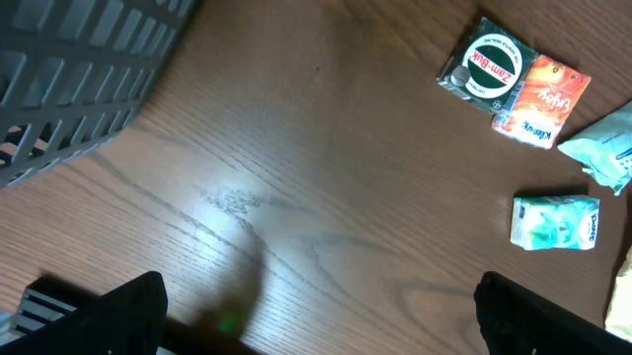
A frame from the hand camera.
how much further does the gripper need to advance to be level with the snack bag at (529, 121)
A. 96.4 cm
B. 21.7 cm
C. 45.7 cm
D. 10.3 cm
B.
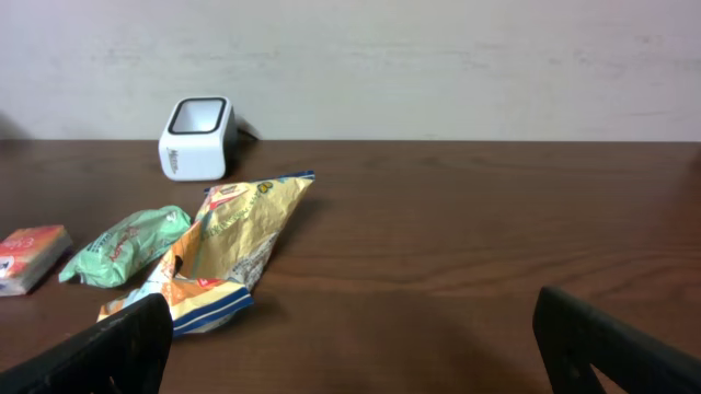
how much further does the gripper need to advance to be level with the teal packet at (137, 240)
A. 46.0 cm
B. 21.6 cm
B.
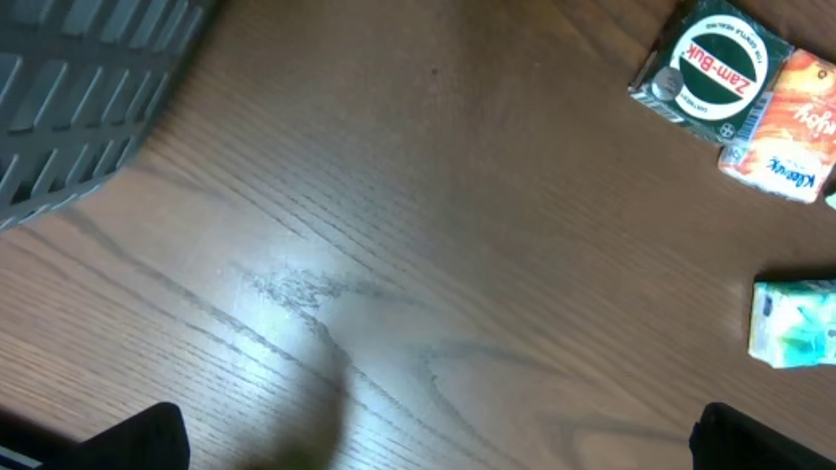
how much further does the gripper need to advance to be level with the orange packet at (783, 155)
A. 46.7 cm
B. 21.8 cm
B.
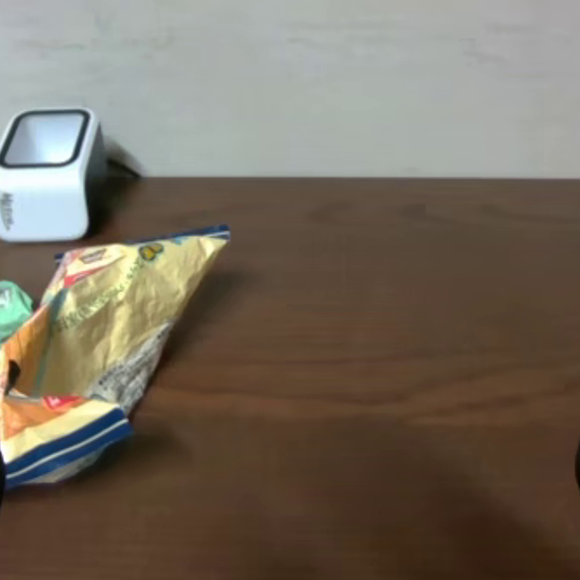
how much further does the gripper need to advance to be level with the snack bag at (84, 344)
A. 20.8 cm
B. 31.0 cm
A.
